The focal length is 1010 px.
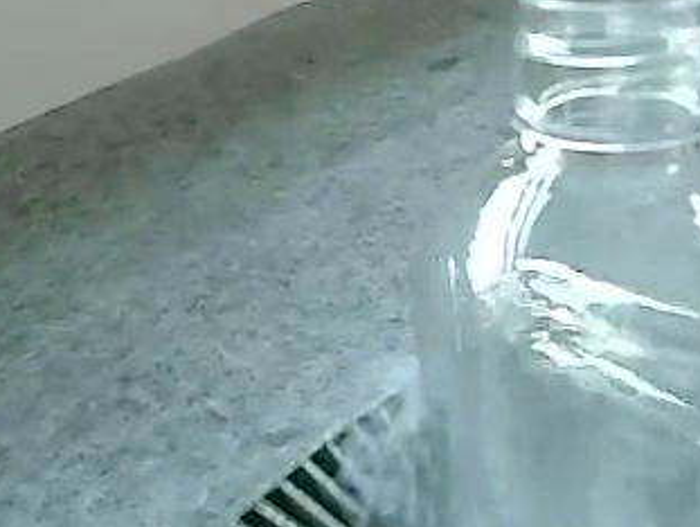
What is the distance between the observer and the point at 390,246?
1.268 ft

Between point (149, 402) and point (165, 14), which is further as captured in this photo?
point (165, 14)

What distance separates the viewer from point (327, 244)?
39.4 centimetres

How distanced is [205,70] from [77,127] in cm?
7.7

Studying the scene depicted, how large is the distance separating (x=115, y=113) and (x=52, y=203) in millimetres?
83

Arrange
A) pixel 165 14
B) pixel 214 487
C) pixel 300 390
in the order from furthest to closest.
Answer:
1. pixel 165 14
2. pixel 300 390
3. pixel 214 487

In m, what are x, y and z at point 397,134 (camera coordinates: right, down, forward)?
(0.022, -0.059, 0.464)

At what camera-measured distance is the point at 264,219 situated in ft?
1.358

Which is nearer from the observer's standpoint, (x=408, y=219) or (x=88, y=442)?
(x=88, y=442)

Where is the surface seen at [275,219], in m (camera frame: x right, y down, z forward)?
(-0.029, -0.018, 0.413)

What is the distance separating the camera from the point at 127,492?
298 millimetres

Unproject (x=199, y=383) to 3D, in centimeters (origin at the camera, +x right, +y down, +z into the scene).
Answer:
(-4.8, 3.8, 33.3)

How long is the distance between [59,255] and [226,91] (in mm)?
146

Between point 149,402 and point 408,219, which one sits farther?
point 408,219

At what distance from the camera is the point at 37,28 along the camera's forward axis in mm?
508

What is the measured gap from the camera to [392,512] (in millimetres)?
115

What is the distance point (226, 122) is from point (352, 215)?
11.2 centimetres

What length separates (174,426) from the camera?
319mm

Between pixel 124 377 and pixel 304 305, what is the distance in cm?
6.4

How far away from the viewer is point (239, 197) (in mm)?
432

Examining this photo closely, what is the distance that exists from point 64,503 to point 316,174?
0.189 m

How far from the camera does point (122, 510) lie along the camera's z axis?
29.2cm

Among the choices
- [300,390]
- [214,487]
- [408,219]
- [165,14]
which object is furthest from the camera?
[165,14]
